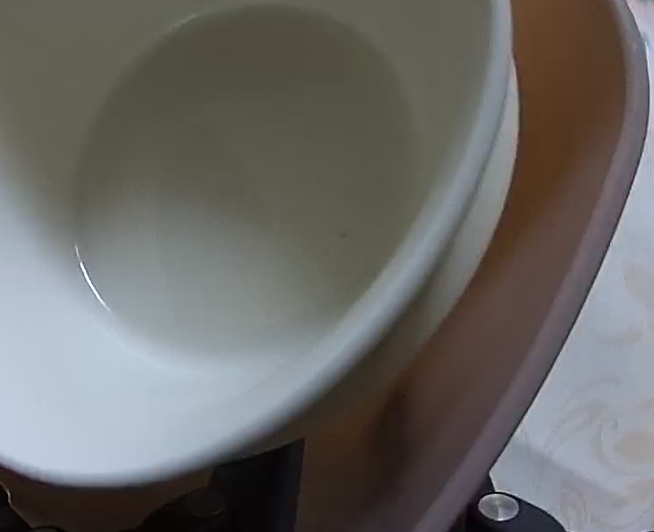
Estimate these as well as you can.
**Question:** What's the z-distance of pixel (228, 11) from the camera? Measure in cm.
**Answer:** About 11.3 cm.

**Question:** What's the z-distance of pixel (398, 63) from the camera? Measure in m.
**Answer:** About 0.096 m.

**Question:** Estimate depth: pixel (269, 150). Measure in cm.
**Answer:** About 10.7 cm.

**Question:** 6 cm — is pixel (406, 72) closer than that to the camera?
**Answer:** No.

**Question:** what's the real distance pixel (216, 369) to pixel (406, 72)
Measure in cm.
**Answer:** About 6.5 cm.

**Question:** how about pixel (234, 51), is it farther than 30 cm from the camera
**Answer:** No.

